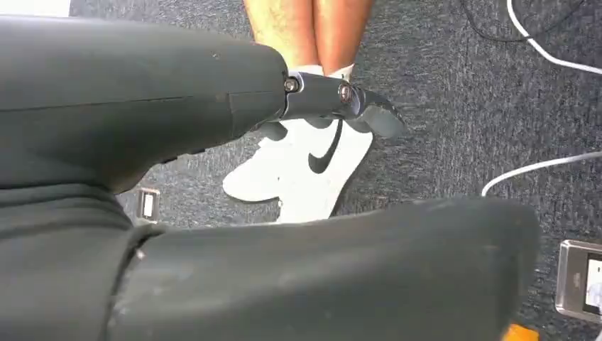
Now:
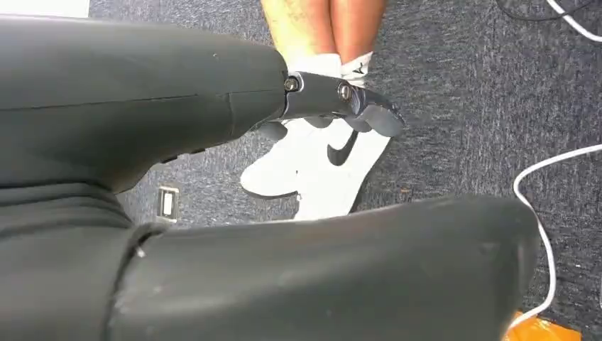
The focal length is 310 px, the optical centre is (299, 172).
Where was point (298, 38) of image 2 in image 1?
[282, 48]
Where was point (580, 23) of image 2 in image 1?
[542, 46]
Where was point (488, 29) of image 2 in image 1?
[461, 47]
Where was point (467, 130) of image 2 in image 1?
[441, 141]
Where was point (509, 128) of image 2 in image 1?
[479, 140]
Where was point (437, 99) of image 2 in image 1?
[414, 111]
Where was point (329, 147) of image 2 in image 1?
[310, 155]
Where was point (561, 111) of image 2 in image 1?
[524, 126]
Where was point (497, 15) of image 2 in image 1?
[470, 35]
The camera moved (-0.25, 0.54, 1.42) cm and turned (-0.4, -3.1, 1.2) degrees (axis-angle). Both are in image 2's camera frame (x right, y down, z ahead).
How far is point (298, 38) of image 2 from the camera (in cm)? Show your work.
In image 1: (282, 48)
Lens distortion: small
Corrected for the turn = (282, 48) rotated by (0.4, 3.1, -1.2) degrees = (296, 46)
Shift in y = 46 - 38 = 8 px, too small to triangulate
Estimated depth ≈ 40.8 cm
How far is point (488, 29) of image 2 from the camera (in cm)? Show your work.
In image 1: (461, 47)
Lens distortion: small
Corrected for the turn = (461, 47) rotated by (0.4, 3.1, -1.2) degrees = (481, 37)
Shift in y = 37 - 29 = 8 px, too small to triangulate
Estimated depth ≈ 46.6 cm
